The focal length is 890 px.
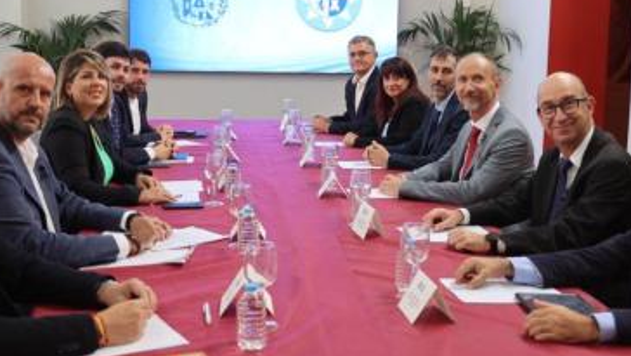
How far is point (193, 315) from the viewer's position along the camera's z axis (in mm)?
2123

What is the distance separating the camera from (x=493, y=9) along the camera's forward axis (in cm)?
904

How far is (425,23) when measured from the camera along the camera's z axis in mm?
8956

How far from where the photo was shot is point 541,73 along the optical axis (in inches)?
309

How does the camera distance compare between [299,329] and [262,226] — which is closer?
[299,329]

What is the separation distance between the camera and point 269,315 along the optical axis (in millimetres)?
2115

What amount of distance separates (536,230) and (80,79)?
202 cm

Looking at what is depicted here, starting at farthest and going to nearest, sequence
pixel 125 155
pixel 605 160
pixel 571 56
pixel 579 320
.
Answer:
pixel 571 56 > pixel 125 155 > pixel 605 160 > pixel 579 320

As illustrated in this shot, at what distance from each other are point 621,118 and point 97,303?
8062 mm

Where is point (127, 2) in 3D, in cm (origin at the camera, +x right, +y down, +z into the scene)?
(-182, -169, 857)

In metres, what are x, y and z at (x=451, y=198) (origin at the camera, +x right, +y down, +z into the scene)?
(0.58, 0.09, 3.83)

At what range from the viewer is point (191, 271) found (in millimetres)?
2521

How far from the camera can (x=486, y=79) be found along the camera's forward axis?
407 centimetres

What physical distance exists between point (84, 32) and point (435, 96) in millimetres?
4078

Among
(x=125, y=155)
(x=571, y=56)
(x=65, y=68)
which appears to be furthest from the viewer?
(x=571, y=56)

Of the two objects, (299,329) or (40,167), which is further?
(40,167)

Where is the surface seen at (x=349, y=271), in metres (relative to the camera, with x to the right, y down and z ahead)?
(0.10, 0.27, 2.56)

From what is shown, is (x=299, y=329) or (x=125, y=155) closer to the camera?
(x=299, y=329)

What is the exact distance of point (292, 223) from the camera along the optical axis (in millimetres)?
3206

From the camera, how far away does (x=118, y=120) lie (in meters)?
5.26

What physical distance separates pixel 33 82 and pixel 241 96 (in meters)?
6.06

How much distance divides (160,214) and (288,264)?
955 millimetres

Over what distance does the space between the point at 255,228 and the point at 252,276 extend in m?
0.50
